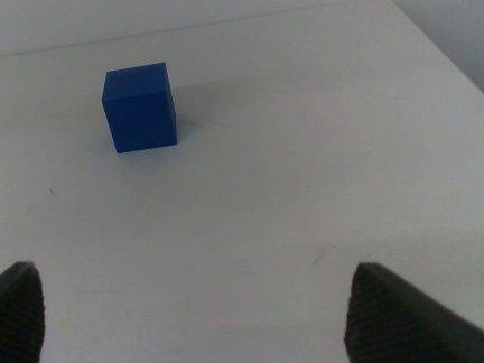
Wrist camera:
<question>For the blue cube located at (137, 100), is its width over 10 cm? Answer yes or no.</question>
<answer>No</answer>
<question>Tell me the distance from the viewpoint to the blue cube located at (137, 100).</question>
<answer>392 mm</answer>
